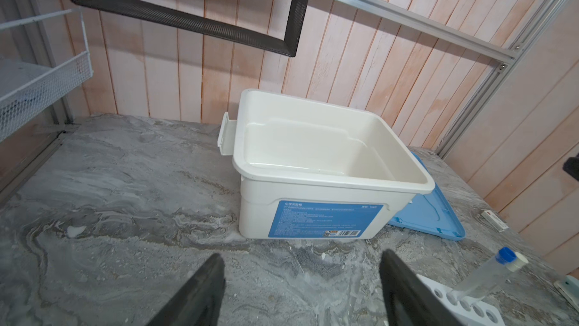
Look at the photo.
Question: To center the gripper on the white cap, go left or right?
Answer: Right

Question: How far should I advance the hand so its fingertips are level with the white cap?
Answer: 122 millimetres

